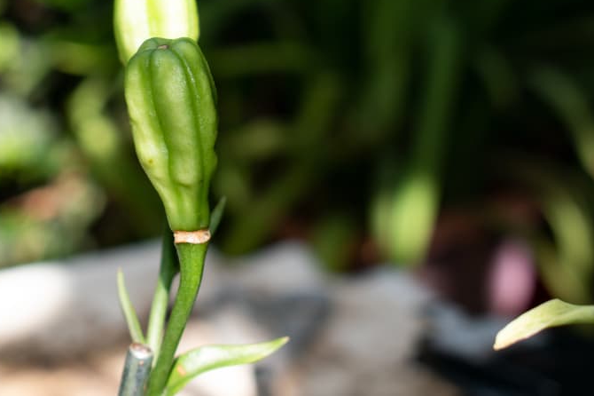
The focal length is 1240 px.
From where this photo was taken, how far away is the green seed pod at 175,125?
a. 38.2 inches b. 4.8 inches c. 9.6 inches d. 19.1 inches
c
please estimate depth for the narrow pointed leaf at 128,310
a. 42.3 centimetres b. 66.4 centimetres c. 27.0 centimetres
c
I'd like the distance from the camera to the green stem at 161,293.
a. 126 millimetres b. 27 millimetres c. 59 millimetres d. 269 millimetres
d
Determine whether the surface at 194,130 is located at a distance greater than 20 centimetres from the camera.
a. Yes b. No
a
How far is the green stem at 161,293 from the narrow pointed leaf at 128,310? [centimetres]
0.8 centimetres
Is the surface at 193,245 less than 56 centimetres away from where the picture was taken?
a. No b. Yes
b
